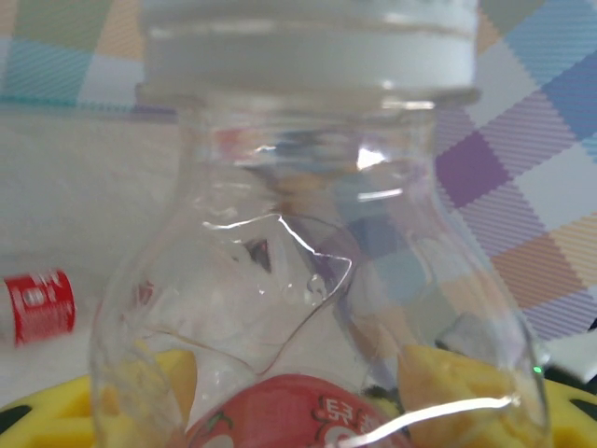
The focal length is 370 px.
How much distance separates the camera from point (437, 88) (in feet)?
1.87

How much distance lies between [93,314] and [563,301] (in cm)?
60.9

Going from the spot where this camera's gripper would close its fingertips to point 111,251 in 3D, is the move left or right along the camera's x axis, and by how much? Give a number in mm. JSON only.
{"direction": "left", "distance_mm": 219}

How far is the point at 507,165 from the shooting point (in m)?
0.53

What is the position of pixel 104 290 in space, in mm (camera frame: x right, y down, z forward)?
(-213, 74, 411)

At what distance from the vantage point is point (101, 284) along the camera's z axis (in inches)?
16.22

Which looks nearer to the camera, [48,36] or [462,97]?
[48,36]

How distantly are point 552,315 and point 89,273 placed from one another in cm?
61.9

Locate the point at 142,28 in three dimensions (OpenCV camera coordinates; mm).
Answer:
(-197, -256, 473)

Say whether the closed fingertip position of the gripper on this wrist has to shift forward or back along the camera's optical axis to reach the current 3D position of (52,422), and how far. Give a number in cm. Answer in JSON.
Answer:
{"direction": "back", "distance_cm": 3.5}

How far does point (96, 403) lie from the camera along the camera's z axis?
0.206 feet

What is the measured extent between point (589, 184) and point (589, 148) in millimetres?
46

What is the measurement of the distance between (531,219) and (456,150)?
14.6cm

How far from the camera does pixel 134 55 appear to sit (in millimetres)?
503

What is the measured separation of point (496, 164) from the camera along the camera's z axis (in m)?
0.53

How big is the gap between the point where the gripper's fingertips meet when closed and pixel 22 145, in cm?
48.3

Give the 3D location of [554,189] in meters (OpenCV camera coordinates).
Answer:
(0.358, -0.048, 0.496)

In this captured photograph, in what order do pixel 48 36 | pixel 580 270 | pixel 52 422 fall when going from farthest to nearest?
pixel 580 270
pixel 48 36
pixel 52 422

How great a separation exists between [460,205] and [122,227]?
49.4cm

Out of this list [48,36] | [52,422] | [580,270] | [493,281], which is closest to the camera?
[52,422]

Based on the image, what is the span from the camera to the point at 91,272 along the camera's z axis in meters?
0.41

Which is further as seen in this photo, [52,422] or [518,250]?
[518,250]

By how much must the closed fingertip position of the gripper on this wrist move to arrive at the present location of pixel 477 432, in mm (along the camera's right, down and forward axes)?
(28, -3, -36)

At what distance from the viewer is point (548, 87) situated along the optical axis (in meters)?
0.48

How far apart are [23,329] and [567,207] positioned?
2.079 ft

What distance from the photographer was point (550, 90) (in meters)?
0.48

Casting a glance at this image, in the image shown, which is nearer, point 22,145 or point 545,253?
point 22,145
